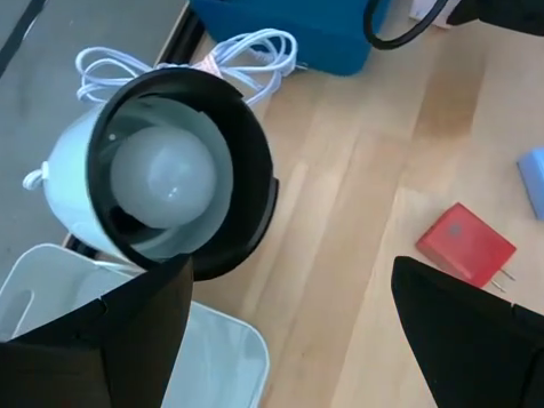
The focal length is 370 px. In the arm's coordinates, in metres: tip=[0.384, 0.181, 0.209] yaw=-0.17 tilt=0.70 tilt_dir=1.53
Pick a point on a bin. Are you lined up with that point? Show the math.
Bin: pixel (38, 300)
Going straight down, the gripper lands at: (299, 313)
Gap right in the picture: about -0.205 m
Gap up in the picture: about 0.008 m
Picture right, in the arm's axes = (cos(yaw), sin(yaw)) = (cos(-0.17), sin(-0.17)) = (0.986, -0.169)
Picture up, in the arm's axes = (-sin(yaw), cos(yaw)) = (0.169, 0.986)
Move = gap right * picture right + gap up * picture up = -0.205 * (0.986, -0.169) + 0.008 * (0.169, 0.986) = (-0.201, 0.043) m
Target = tip + move = (0.384, 0.181) + (-0.201, 0.043) = (0.183, 0.224) m
Distance to move = sqrt((-0.201)^2 + 0.043^2) = 0.206 m
Lined up (within 0.02 m)? 0.206 >= 0.02, so no
